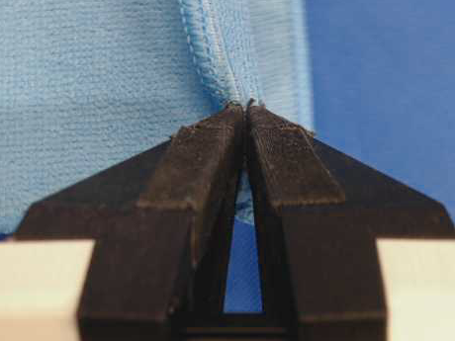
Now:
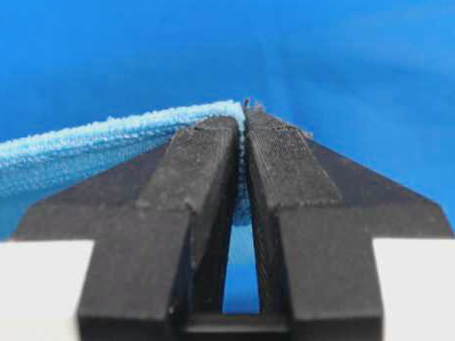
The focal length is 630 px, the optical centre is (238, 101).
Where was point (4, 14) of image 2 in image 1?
out of view
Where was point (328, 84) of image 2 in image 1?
out of view
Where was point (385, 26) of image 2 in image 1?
out of view
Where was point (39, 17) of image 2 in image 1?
out of view
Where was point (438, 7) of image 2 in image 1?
out of view
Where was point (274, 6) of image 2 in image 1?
out of view
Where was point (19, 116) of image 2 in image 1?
out of view
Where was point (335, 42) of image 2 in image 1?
out of view
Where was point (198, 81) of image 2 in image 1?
out of view
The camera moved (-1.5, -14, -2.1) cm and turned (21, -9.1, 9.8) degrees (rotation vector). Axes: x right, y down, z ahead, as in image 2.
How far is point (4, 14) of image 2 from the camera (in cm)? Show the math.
Match in image 1: out of view, so can't triangulate
Depth ≈ 35.1 cm
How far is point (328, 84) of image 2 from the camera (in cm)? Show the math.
Match in image 1: out of view, so can't triangulate
Depth ≈ 31.4 cm
